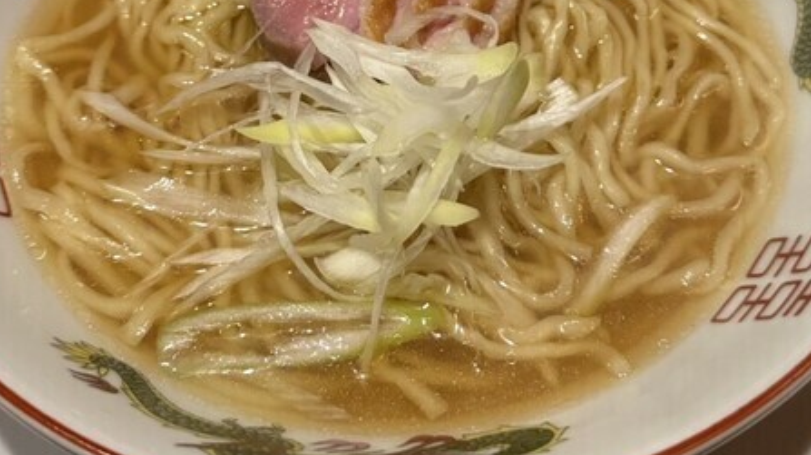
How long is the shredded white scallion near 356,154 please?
About 4.3 inches.

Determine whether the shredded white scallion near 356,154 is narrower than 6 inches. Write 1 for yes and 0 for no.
1

